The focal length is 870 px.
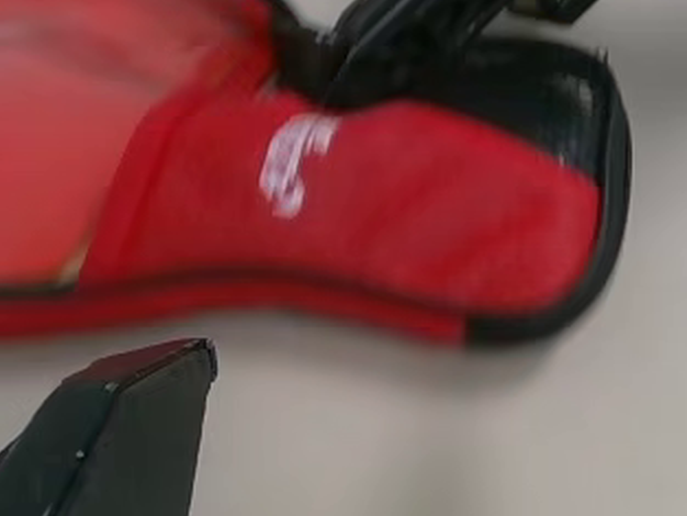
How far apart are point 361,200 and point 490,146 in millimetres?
39

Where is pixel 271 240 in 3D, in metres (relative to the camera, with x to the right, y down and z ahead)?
(-0.018, -0.004, 0.218)

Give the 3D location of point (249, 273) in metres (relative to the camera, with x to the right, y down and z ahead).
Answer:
(-0.023, 0.004, 0.218)

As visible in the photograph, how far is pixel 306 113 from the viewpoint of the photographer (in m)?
0.236

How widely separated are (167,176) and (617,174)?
0.124 metres

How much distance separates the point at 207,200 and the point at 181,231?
0.010 meters

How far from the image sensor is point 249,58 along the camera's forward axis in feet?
0.853

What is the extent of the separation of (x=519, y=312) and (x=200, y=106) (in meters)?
0.101

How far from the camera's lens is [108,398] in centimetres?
7.6

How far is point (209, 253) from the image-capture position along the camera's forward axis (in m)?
0.218

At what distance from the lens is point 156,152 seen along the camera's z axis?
0.748ft

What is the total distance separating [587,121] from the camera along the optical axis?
25.7cm

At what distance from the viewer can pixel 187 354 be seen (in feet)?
0.320

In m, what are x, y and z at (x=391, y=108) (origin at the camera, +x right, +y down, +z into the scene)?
(0.013, -0.040, 0.239)

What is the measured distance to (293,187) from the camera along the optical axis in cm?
22.3

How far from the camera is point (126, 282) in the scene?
217 millimetres

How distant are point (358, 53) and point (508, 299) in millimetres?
79
